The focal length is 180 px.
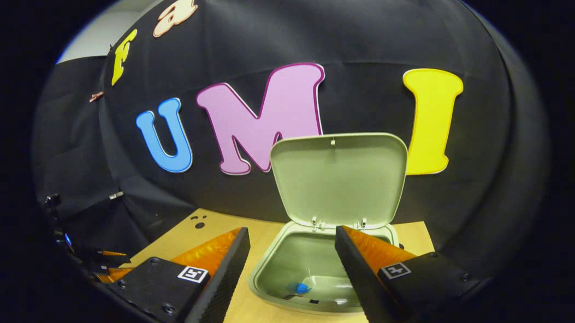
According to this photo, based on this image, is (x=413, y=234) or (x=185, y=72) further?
(x=413, y=234)

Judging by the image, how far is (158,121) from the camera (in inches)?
19.62

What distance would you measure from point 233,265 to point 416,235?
2.210 feet

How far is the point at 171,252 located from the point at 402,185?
85.6 cm

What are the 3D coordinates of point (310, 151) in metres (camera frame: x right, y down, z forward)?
(0.031, -0.015, 0.235)

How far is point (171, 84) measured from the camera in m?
0.42

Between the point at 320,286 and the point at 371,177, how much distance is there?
0.40 m

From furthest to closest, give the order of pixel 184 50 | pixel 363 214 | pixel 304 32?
pixel 184 50, pixel 304 32, pixel 363 214

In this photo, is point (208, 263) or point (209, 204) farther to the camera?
point (209, 204)

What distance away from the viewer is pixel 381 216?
245mm

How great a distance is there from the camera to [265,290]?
0.21m

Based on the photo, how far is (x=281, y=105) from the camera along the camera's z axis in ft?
1.25

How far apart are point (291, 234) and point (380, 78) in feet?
1.31

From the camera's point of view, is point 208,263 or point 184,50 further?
point 184,50

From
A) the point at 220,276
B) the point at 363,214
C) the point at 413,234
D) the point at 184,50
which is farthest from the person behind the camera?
the point at 413,234

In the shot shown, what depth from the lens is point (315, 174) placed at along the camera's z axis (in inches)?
9.96

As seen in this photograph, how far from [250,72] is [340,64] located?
207mm

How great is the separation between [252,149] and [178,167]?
14.42 inches

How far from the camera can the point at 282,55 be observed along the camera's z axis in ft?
1.06

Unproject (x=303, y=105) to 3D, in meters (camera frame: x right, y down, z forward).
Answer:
(0.036, -0.141, 0.369)

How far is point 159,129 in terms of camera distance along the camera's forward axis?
51.7 cm

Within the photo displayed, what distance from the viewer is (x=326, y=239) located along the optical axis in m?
0.31

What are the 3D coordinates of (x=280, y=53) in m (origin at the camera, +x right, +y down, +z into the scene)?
(-0.015, -0.271, 0.320)
